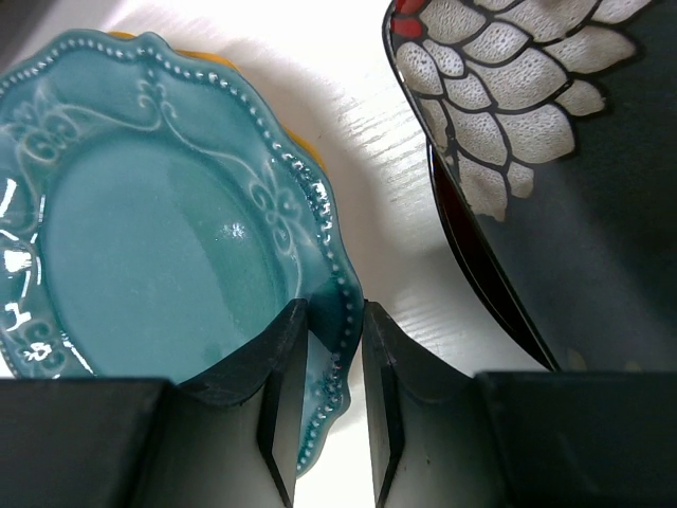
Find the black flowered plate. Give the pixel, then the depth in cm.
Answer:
[497,74], 12.1 cm

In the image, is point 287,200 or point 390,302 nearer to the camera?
point 287,200

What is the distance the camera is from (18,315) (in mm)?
212

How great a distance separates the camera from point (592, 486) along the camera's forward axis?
0.094ft

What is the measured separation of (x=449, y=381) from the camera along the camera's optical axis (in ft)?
0.251

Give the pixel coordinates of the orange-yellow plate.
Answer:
(218, 58)

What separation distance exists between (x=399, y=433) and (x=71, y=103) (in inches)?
7.25

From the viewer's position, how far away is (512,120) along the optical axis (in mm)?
123

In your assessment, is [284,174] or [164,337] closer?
[284,174]

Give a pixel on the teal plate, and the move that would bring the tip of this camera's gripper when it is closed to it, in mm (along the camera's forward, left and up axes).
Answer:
(159, 243), offset (39, 79, 25)

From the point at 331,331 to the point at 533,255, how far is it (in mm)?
71

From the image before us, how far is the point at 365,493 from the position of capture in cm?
20.4

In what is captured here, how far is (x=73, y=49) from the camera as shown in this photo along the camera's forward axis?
15.9cm

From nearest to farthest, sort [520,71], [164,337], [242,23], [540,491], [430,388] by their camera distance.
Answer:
[540,491], [430,388], [520,71], [242,23], [164,337]

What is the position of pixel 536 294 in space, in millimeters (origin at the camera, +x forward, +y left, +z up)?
(126, -62, -13)

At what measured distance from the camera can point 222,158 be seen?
159 millimetres

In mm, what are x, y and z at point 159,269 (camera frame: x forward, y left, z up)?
(191, 81, -8)

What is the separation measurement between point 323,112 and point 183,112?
0.175ft

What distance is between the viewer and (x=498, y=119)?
0.405 ft
